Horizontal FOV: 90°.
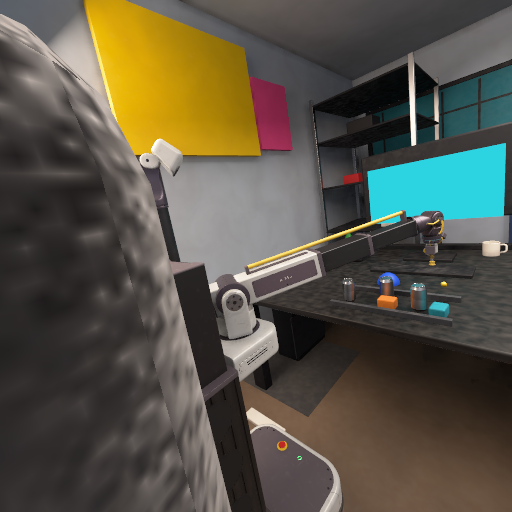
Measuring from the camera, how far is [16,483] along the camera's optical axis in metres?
0.054

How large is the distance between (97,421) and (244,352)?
735 mm

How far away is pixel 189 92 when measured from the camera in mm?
1662

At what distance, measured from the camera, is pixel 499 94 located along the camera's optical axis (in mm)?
2434

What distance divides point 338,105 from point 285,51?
2.440ft

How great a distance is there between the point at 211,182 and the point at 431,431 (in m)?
2.025

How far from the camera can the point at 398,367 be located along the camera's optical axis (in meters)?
1.900

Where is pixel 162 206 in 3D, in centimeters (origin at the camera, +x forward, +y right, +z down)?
(84.6, -31.1, -16.4)

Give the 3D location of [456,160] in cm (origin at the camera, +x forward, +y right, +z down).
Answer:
(162.0, 127.6, -60.8)

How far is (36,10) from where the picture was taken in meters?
1.164

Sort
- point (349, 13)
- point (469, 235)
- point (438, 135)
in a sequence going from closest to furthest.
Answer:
point (349, 13) < point (438, 135) < point (469, 235)

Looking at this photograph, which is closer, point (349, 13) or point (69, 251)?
point (69, 251)

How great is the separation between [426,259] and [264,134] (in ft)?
5.217

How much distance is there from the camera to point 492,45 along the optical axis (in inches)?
97.08

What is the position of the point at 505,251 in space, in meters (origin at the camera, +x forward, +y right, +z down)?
(1.677, 1.643, -0.030)

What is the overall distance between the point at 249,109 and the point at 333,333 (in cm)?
214.4

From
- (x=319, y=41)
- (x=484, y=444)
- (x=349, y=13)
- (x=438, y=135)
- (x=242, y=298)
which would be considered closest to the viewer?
(x=242, y=298)

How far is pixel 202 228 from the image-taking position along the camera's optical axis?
5.961ft

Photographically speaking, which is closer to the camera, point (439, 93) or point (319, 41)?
point (319, 41)

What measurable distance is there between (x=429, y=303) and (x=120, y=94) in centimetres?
192.8

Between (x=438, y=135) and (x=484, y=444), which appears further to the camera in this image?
(x=438, y=135)

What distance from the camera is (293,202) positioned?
2.557 m

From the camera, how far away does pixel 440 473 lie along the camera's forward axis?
3.904 feet
